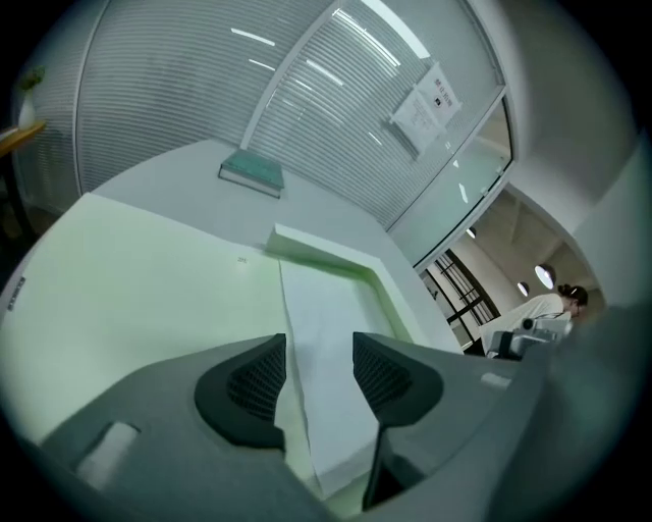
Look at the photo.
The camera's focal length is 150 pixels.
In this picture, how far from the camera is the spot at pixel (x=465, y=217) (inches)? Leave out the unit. 52.8
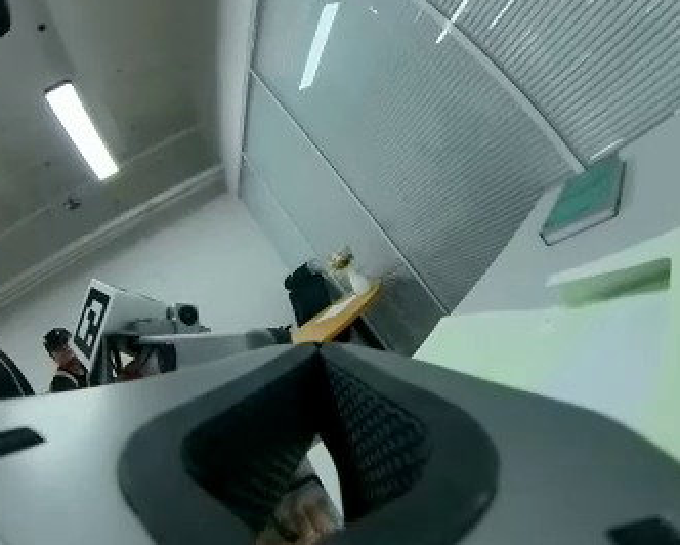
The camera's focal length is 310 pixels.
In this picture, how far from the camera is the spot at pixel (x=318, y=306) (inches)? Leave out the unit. 130.6
